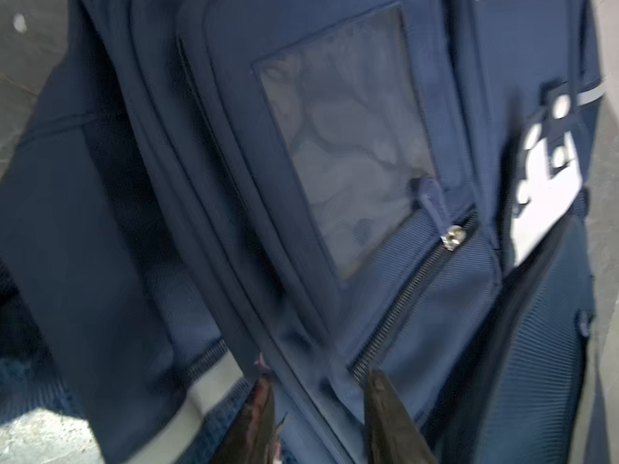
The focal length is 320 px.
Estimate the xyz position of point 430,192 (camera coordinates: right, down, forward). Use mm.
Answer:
(60, -18, 152)

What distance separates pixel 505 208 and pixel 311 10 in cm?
15.5

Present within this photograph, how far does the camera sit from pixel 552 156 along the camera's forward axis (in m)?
0.204

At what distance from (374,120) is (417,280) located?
0.230 feet

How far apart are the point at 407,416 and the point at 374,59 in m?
0.119

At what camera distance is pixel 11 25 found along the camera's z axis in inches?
4.50

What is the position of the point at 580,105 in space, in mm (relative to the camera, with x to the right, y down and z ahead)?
(201, -87, 220)

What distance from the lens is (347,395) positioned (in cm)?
13.0

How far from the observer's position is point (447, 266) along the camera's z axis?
0.155m

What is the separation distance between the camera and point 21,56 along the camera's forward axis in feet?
0.384

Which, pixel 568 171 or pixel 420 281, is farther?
pixel 568 171

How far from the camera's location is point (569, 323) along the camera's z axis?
0.221 meters

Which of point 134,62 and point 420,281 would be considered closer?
point 134,62

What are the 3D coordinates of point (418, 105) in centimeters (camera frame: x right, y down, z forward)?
(5.3, -5.7, 14.7)

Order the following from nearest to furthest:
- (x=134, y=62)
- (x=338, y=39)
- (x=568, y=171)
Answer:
(x=134, y=62), (x=338, y=39), (x=568, y=171)

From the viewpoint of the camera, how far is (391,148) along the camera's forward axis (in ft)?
0.452

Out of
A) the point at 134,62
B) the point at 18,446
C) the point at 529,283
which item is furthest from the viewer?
the point at 529,283

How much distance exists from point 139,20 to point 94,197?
54 mm

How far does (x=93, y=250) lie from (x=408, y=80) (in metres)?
0.140

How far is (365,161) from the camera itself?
0.130 m

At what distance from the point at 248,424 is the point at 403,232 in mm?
99

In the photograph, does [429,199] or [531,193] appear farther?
[531,193]

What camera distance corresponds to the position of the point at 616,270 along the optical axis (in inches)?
20.98
